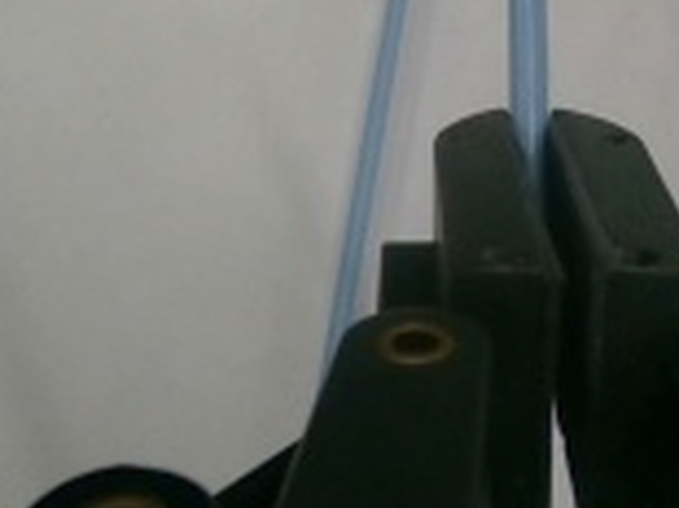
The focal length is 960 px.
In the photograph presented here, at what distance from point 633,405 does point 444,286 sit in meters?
0.02

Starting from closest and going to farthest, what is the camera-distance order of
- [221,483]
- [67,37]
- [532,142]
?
[532,142] < [221,483] < [67,37]

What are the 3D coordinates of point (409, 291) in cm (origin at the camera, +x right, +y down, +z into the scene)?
(0.6, 0.3, 8.6)

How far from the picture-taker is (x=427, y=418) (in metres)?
0.06

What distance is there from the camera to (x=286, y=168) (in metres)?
0.23

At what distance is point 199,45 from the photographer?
9.70 inches

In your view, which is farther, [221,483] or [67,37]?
[67,37]

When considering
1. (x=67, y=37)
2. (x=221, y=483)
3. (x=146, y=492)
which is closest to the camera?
(x=146, y=492)

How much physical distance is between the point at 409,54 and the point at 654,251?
6.48 inches

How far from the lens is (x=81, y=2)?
260mm

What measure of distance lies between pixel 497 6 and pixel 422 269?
0.530ft

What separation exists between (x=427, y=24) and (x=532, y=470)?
17.4cm

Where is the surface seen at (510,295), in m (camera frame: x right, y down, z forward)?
(0.014, 0.003, 0.076)

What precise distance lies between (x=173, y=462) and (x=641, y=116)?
0.13 metres

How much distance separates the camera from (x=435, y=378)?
0.07 meters

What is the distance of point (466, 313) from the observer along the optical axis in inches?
3.01

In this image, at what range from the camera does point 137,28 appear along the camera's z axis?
9.94 inches

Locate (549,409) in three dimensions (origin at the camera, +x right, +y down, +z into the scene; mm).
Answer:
(17, 13, 78)

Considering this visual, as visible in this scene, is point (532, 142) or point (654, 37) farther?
point (654, 37)

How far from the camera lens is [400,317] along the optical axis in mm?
75

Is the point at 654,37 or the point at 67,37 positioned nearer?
the point at 654,37

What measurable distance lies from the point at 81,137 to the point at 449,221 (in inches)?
7.04

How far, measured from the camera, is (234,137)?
23.5cm
